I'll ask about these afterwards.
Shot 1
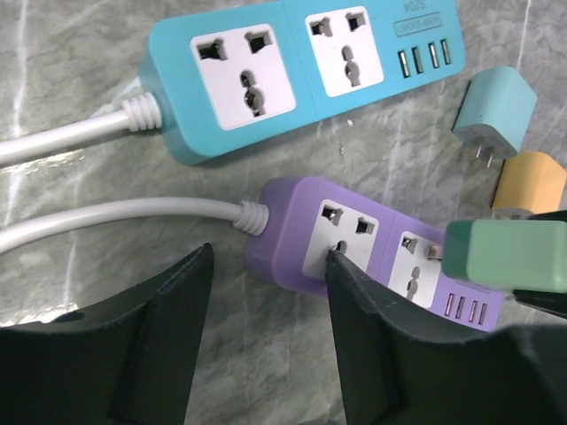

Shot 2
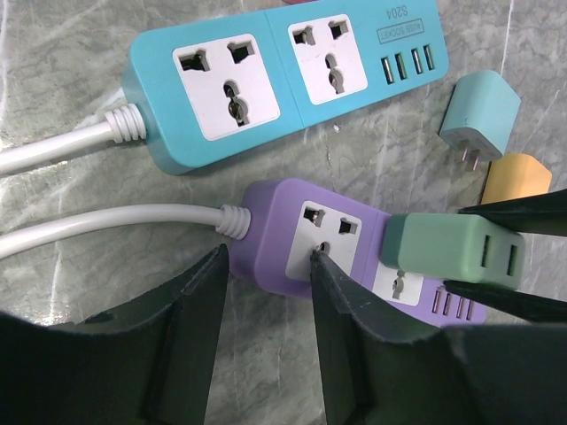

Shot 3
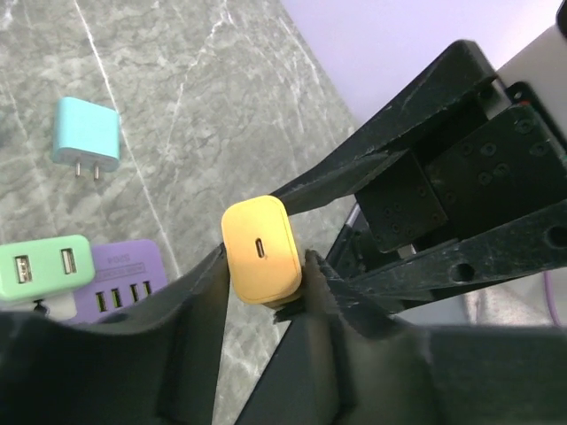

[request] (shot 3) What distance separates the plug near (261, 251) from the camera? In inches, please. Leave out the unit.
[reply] 5.4
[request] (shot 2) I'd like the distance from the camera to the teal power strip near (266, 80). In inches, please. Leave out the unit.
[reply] 5.4
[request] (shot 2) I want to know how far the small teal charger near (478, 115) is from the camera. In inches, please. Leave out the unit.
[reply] 8.2
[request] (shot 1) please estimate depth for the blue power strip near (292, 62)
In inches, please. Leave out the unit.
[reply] 5.4
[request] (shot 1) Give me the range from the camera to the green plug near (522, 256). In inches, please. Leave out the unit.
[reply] 5.0
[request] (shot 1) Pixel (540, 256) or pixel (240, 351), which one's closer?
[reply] pixel (540, 256)
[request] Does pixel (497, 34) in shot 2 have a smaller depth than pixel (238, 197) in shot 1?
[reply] No
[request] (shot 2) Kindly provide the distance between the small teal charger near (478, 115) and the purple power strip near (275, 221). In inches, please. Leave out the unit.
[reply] 6.0
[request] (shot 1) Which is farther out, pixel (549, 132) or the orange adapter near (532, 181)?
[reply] pixel (549, 132)
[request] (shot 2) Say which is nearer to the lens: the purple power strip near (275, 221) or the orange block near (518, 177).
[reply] purple power strip
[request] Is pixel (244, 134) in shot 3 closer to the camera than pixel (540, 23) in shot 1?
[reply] No
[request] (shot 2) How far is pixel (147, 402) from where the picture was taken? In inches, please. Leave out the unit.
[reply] 2.7
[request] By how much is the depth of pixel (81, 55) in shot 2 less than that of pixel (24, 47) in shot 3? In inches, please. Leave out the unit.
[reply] 5.2
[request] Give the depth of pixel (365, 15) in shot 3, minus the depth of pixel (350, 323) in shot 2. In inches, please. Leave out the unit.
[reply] 20.0
